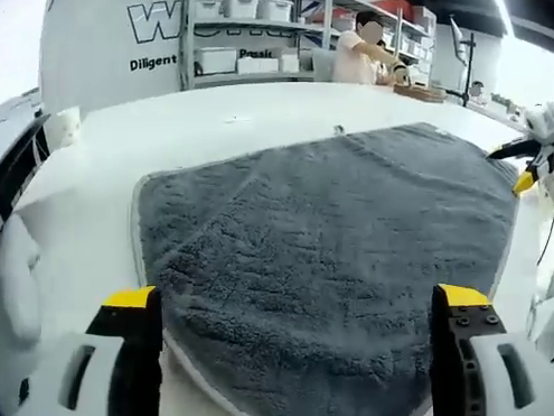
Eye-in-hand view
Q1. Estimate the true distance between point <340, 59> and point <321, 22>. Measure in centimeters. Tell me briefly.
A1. The 3D distance between point <340, 59> and point <321, 22> comes to 153.7 centimeters.

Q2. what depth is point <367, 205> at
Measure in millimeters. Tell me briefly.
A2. In this image, the depth of point <367, 205> is roughly 238 millimeters.

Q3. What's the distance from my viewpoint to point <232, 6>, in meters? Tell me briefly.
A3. From the lens, point <232, 6> is about 1.531 meters away.

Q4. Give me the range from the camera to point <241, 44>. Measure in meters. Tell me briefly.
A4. Along the camera's viewing axis, point <241, 44> is 2.305 meters out.

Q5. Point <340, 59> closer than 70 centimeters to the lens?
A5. no

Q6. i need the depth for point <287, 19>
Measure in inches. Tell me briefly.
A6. The distance from the camera to point <287, 19> is 73.2 inches.

